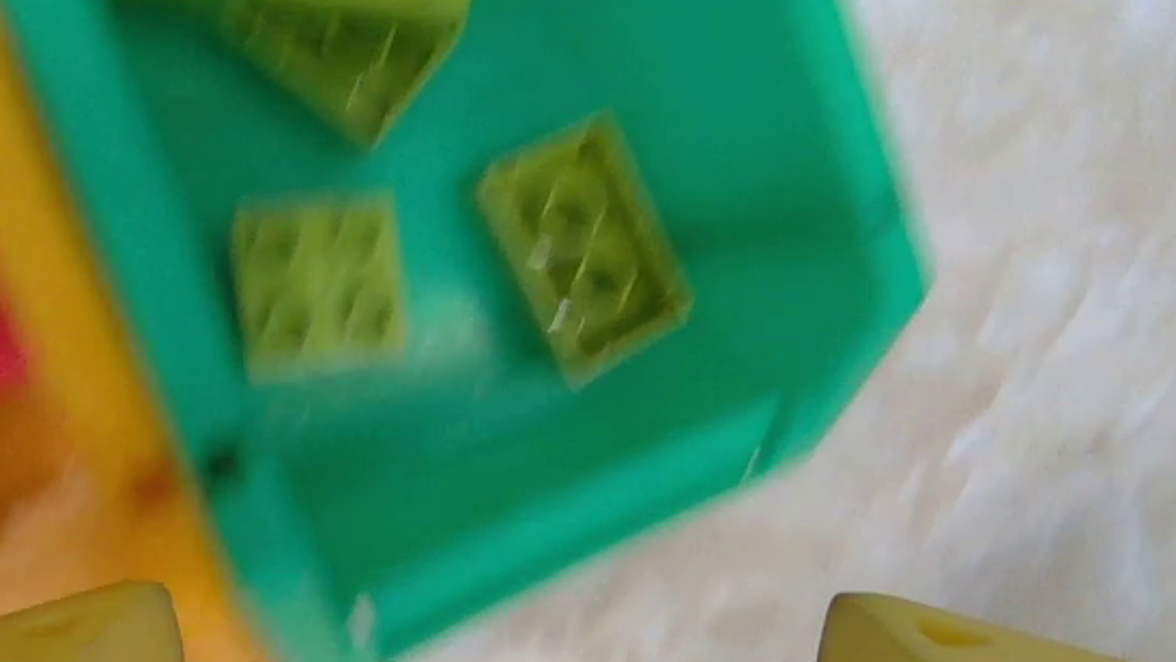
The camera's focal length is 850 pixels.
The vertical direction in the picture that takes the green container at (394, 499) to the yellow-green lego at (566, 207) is up.
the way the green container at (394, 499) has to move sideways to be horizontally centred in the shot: right.
